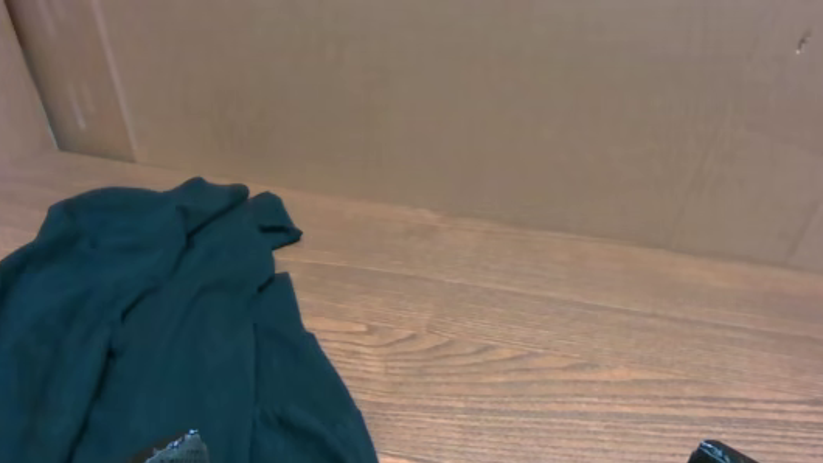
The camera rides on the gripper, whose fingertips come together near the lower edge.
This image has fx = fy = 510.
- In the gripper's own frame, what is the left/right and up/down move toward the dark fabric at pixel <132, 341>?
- 20.9cm to the left, 10.9cm down.
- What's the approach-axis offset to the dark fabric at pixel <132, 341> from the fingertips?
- ~20.8cm.
